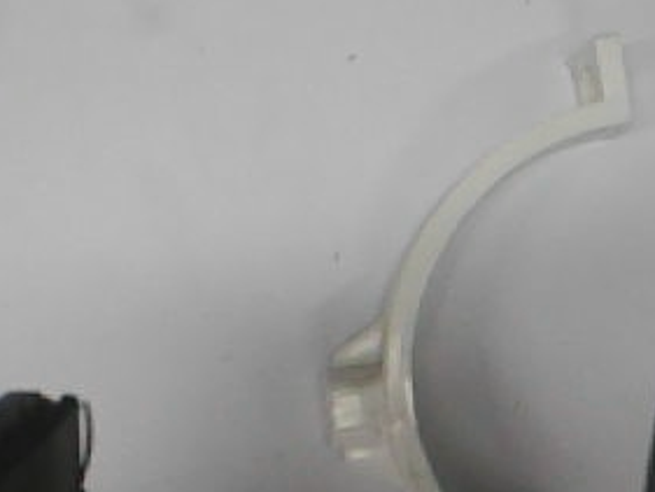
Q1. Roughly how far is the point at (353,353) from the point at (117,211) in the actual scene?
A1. 0.060 meters

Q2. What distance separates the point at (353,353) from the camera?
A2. 0.242 meters

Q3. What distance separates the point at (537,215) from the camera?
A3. 0.255 meters

